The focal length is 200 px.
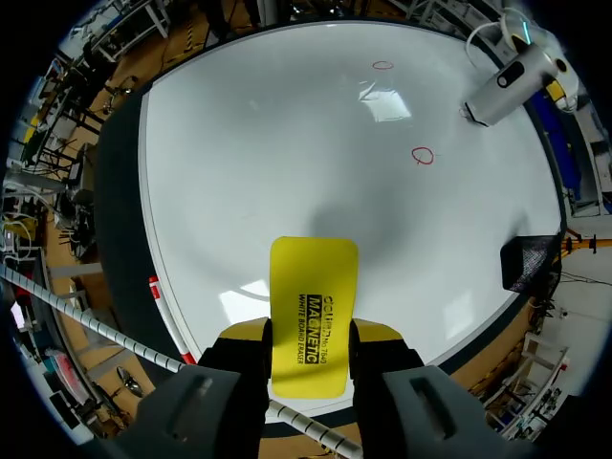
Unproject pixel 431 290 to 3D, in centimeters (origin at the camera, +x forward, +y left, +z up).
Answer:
(20.0, -14.2, -6.6)

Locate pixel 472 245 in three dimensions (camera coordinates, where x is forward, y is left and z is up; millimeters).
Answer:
(203, -213, -15)

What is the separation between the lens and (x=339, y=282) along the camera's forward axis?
107 mm

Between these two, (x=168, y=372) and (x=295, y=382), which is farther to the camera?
(x=168, y=372)

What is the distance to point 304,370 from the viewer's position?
4.11 inches

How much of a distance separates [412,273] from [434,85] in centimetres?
29.3

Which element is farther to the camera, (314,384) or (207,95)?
(207,95)

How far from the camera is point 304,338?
0.106 metres

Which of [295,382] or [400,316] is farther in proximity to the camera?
[400,316]

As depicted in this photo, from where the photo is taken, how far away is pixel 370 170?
0.202m

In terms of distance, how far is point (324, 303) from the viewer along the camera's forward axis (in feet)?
0.348

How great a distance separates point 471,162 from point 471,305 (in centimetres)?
20.2

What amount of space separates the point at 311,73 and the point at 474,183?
268 mm

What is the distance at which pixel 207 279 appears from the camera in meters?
0.194

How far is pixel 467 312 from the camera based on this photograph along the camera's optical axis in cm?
20.0

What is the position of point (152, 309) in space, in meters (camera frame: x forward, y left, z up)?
(0.191, 0.209, -0.099)

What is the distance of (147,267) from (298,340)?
0.219 meters

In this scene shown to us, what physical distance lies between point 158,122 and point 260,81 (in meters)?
0.163

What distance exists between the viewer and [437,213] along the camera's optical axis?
20.2 cm

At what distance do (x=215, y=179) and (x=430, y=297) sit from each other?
280 millimetres

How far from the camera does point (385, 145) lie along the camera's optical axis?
203 millimetres
